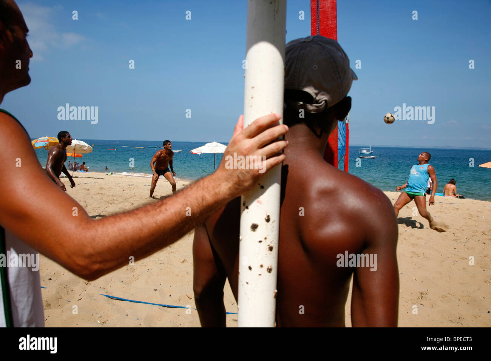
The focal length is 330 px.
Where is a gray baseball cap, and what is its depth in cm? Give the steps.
Pixel: (318, 71)
Endpoints: (298, 39), (335, 102)
Size in pixels = sqrt((335 - 298)**2 + (102 - 39)**2) = 73 px
Physical size ~ 22.3 cm
Depth = focal length * physical size / size in pixels = 330 * 22.3 / 73 = 100.8 cm
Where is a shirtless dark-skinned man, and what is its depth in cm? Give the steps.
Pixel: (320, 216)
Endpoints: (303, 324), (322, 37)
Size in pixels = sqrt((322 - 303)**2 + (324 - 37)**2) = 288 px
Physical size ~ 87.5 cm
Depth = focal length * physical size / size in pixels = 330 * 87.5 / 288 = 100.3 cm
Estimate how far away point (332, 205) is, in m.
0.966
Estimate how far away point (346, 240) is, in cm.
93.7
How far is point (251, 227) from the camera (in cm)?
89.9
